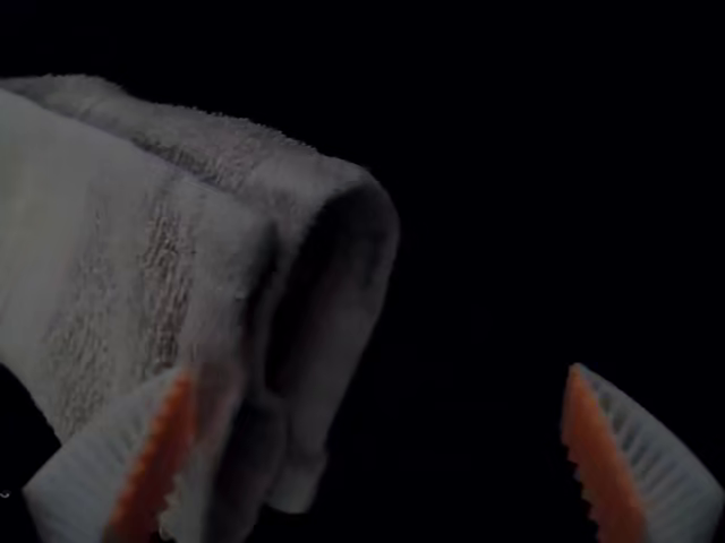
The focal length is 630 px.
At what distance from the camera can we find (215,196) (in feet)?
0.338

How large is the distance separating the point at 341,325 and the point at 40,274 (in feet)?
0.241

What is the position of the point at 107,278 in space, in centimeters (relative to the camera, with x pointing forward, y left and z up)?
(11.8, 5.4, 0.1)

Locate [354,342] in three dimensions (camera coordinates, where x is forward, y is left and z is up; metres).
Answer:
(0.131, 0.004, -0.012)

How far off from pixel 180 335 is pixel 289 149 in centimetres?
3.9

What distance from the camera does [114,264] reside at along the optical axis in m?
0.117

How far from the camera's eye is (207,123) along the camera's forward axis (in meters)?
0.119

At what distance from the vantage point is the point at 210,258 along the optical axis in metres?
0.104

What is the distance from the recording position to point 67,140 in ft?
0.412

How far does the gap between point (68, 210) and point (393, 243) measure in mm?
74

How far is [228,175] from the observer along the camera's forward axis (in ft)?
0.357

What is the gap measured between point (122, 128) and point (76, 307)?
0.133ft

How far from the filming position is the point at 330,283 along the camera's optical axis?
0.126m

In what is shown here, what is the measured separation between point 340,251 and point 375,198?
1.6cm

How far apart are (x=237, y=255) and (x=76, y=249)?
0.049m

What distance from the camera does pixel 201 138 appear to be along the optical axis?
0.378 ft

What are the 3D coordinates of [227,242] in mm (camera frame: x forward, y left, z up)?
(102, 24, 7)

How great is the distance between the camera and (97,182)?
12.0cm
